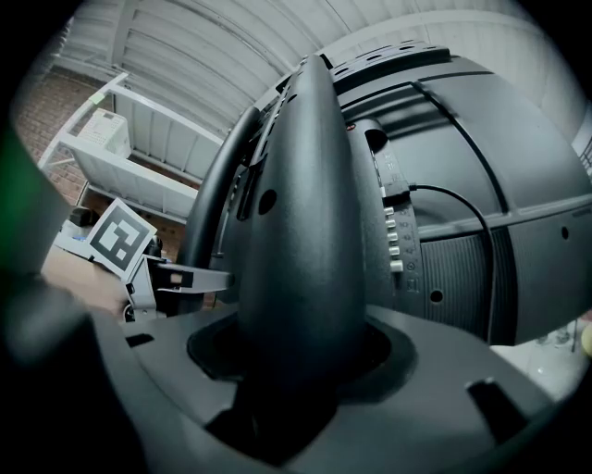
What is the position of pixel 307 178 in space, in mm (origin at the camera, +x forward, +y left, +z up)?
(94, -7, 40)

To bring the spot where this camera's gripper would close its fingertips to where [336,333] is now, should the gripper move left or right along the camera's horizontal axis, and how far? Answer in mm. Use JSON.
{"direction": "right", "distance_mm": 30}

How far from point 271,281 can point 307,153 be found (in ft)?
0.32

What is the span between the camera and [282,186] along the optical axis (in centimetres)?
9.6

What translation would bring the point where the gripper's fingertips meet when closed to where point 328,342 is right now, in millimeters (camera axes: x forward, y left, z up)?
(-38, -25, -10)

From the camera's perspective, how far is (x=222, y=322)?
0.270 ft

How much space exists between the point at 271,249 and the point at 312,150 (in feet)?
0.27

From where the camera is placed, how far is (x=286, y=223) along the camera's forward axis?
0.09 metres

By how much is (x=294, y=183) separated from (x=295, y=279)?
2.50 inches

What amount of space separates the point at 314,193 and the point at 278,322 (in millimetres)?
85

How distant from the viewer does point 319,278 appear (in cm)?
7.8

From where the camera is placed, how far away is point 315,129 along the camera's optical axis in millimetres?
104

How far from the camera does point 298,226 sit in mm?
87

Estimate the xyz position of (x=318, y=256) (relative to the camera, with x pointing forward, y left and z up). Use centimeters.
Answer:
(8.2, -1.3, -1.3)

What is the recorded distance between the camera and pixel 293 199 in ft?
0.30

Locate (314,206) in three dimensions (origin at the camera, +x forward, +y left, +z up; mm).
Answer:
(89, -11, 18)

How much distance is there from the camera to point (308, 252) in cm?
8.2

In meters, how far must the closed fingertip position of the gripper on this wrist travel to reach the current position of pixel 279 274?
0.04

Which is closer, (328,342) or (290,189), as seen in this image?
(328,342)

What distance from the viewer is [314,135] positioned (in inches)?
4.02

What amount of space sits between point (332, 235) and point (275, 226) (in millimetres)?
38
